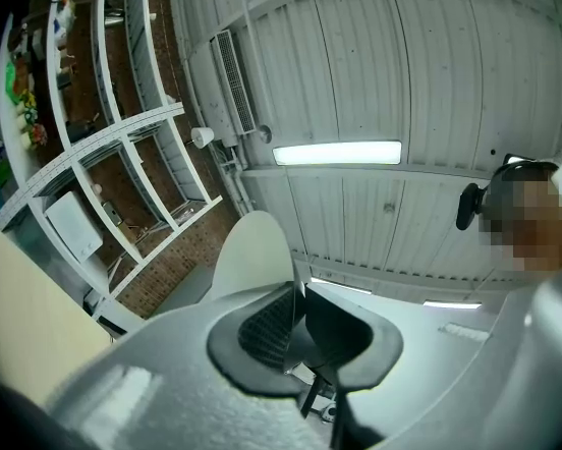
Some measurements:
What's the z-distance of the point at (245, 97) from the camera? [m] 1.33 m
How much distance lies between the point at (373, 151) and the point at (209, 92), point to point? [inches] 75 in
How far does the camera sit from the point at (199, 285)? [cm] 173 cm
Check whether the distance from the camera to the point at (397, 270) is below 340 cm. Yes
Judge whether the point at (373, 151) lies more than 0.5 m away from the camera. Yes
